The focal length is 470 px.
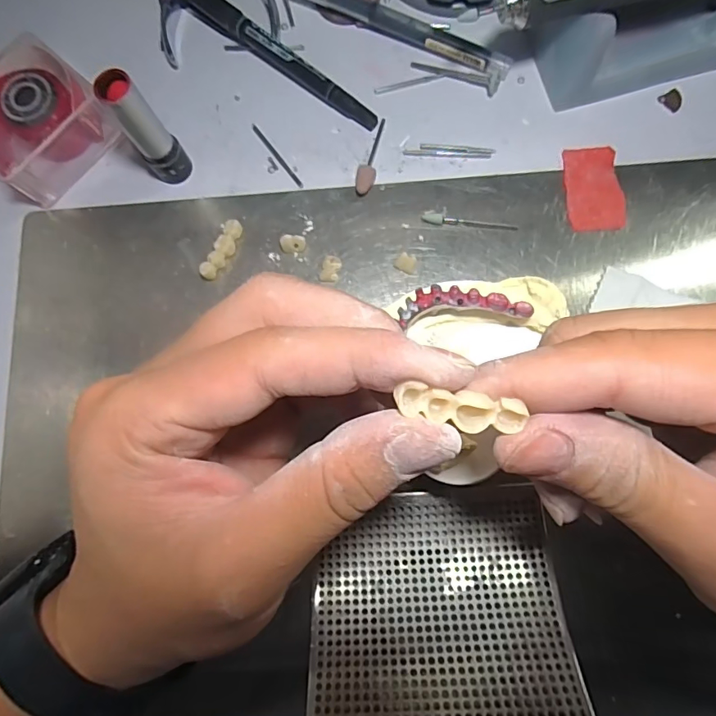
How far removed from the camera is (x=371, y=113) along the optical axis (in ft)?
0.795

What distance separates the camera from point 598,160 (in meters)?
0.234

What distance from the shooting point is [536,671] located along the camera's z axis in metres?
0.170

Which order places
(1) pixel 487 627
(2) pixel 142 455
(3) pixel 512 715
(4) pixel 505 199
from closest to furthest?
(2) pixel 142 455 < (3) pixel 512 715 < (1) pixel 487 627 < (4) pixel 505 199

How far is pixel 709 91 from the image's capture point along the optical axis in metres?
0.238

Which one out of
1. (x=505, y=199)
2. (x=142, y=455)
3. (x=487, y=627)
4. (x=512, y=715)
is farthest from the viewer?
(x=505, y=199)

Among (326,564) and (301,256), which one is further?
(301,256)

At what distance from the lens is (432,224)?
0.232 meters

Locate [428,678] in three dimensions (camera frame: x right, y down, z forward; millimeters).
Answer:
(26, 118, 172)

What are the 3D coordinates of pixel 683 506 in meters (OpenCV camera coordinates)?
(0.074, 0.034, 0.106)

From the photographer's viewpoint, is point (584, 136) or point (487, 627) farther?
point (584, 136)

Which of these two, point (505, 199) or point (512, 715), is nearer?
point (512, 715)

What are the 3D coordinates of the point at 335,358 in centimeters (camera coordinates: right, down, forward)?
(-0.5, 0.0, 10.7)

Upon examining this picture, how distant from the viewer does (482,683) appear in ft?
0.555

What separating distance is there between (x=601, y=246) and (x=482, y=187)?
64 millimetres

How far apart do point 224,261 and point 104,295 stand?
0.066 metres

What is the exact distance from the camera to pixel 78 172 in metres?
0.253

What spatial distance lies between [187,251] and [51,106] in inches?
3.65

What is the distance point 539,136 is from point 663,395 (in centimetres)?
18.7

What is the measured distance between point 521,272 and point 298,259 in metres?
0.109

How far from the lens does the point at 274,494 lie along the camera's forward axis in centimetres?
11.3

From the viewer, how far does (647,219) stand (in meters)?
0.228

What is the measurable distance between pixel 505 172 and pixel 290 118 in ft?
0.383
